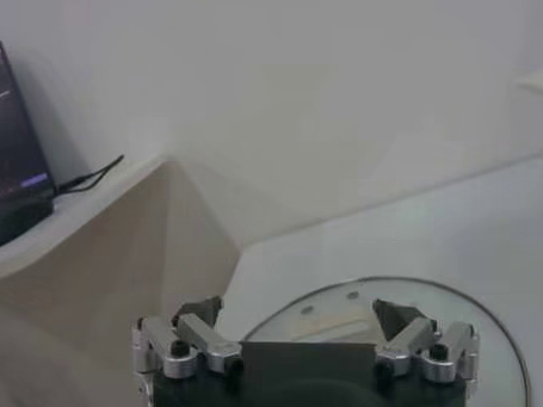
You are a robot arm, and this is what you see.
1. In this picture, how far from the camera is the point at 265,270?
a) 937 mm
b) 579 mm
b
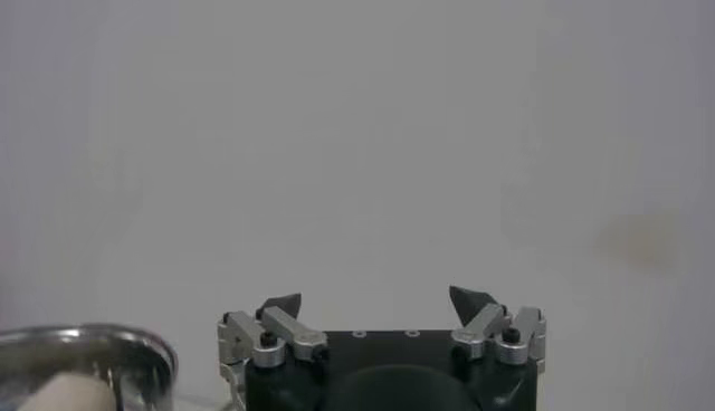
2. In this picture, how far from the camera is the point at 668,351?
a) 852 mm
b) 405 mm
b
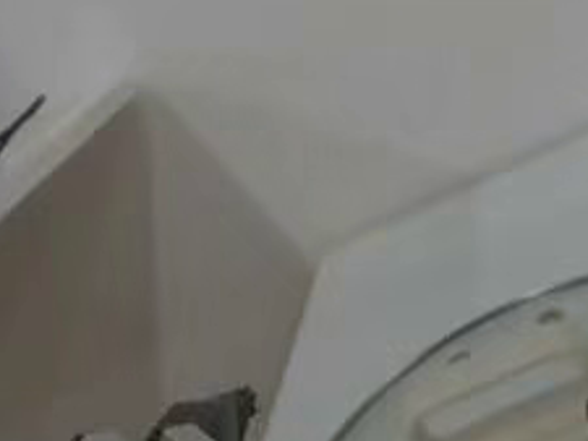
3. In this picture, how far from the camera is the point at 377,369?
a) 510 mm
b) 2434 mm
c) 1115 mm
a
